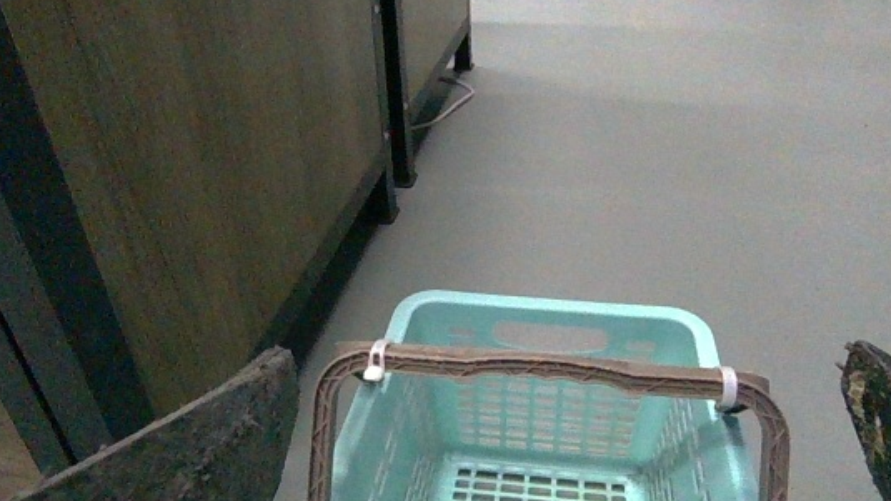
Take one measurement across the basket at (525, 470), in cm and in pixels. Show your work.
Physical size ≈ 26.9 cm
Opposite edges: (313, 453), (788, 453)
Apparent size = 788 - 313 = 475 px
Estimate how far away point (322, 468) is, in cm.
38.7
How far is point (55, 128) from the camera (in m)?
0.364
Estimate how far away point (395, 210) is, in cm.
109.9
